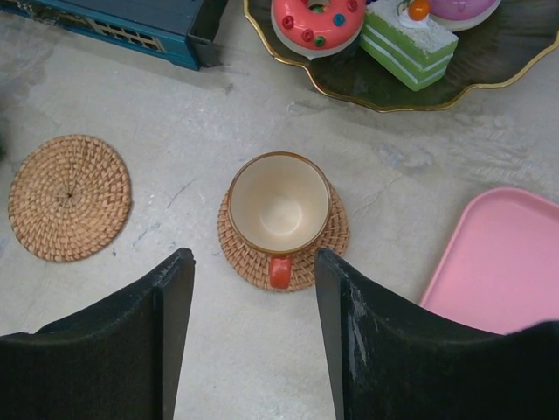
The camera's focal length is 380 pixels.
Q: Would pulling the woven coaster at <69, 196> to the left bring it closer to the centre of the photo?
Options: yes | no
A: no
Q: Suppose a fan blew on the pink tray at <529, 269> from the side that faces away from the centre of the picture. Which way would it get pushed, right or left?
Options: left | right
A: left
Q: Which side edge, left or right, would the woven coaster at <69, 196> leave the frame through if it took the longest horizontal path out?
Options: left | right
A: right
